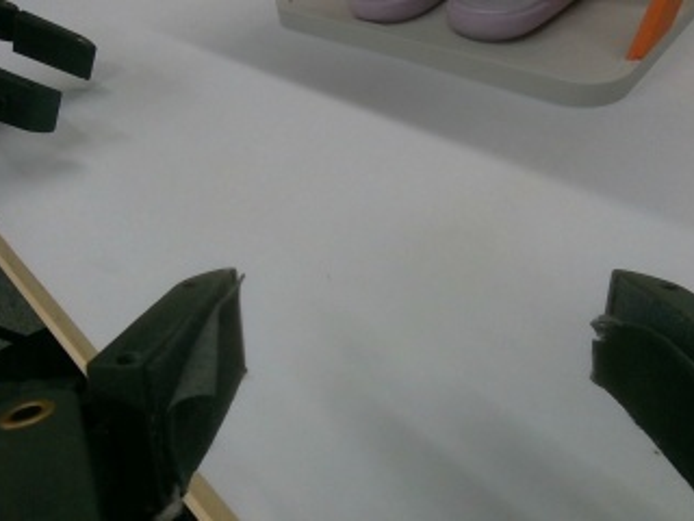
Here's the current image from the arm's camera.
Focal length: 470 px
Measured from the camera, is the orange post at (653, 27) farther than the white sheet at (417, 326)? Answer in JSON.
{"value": true}
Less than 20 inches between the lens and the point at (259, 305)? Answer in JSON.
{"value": true}
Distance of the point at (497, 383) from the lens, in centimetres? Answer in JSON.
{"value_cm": 13.6}
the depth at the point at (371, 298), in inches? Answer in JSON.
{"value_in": 6.5}
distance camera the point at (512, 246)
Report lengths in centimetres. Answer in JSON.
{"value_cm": 16.8}
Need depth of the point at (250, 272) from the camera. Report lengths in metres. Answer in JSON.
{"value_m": 0.182}
